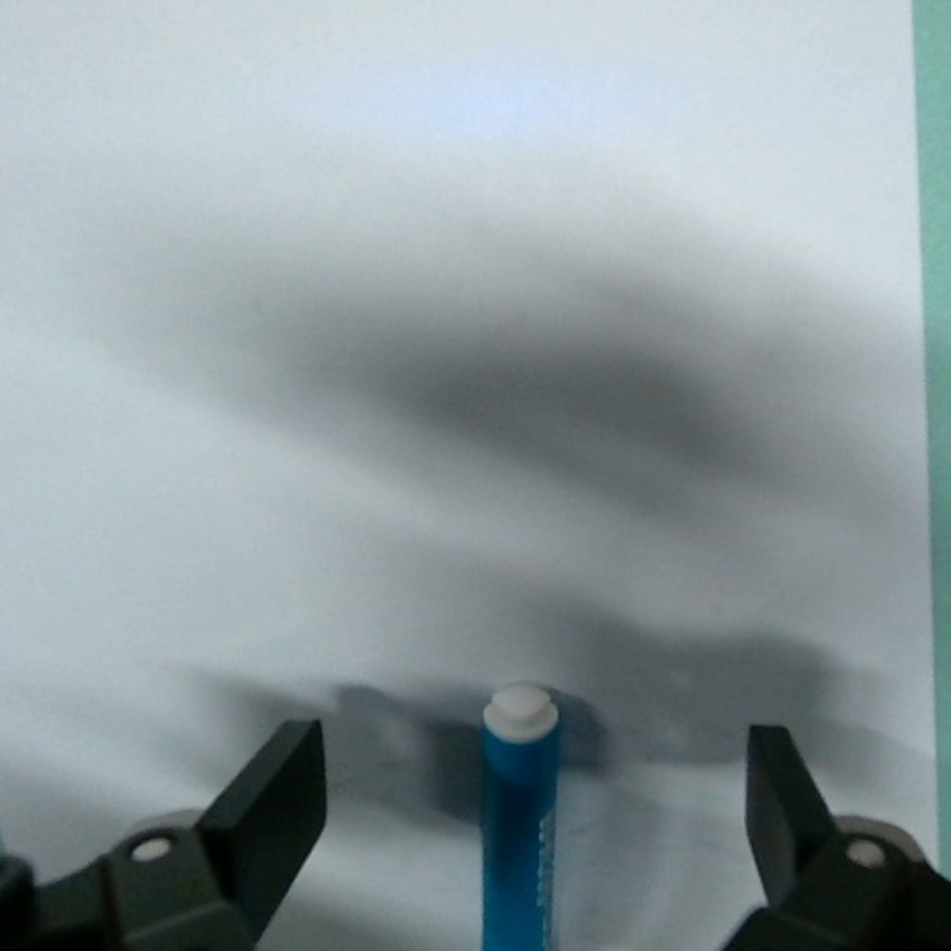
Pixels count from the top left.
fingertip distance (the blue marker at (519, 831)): 1.7 centimetres.
